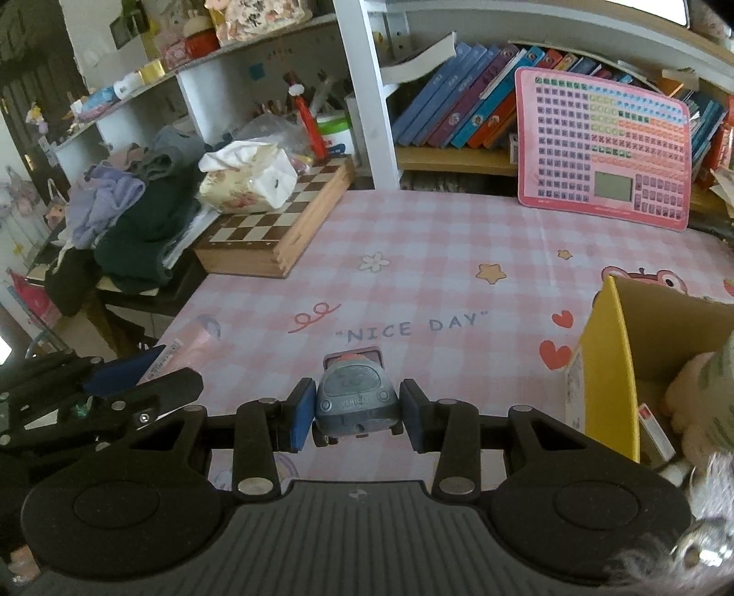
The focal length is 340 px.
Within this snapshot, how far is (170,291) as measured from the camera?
460mm

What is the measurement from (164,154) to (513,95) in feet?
1.961

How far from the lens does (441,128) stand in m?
0.521

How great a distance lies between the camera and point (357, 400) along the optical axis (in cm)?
11.8

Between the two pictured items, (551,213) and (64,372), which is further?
(551,213)

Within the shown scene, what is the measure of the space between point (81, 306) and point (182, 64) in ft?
1.784

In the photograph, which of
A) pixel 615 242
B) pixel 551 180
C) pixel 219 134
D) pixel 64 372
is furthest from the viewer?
pixel 219 134

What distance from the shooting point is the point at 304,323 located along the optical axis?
1.232ft

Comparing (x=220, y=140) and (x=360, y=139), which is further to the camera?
(x=220, y=140)

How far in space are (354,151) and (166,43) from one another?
20.17 inches

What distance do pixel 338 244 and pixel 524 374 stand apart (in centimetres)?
29.6

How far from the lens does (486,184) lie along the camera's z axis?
0.521m

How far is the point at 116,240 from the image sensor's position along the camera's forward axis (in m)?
0.486

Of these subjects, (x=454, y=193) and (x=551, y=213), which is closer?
(x=551, y=213)

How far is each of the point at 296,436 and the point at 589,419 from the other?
197 mm

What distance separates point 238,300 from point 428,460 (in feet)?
0.994

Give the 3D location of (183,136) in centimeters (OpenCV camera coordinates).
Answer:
(-32.6, -32.2, 53.9)

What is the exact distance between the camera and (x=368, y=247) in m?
0.451

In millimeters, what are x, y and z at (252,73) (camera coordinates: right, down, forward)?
(-268, -613, 725)

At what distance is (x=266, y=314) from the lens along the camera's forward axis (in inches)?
15.73

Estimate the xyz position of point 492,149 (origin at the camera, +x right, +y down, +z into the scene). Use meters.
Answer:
(0.239, -0.270, 0.514)

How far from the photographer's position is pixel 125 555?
3.3 centimetres

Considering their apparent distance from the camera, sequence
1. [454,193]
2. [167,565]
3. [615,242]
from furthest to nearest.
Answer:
[454,193] > [615,242] > [167,565]
